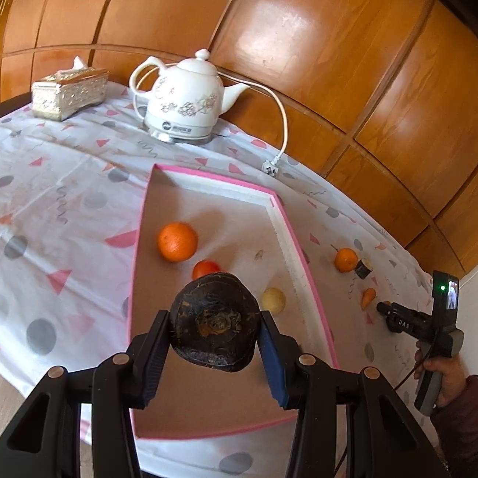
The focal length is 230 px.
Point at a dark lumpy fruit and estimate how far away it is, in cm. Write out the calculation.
Location: (215, 312)
Endpoints: (170, 311), (258, 328)
Apparent span = √((258 - 170)² + (328 - 311)²) = 90 px
True span ≈ 4.1 cm
Depth = focal length × true span / apparent span = 230 × 4.1 / 90 = 10.5 cm
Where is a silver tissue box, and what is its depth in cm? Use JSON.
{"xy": [62, 93], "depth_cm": 29.4}
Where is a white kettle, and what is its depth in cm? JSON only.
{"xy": [187, 100], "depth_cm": 32.9}
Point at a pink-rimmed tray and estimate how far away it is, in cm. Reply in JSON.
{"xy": [240, 221], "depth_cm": 30.0}
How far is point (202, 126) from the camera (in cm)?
38.4
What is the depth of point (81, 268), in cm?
18.5
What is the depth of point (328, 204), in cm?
45.8
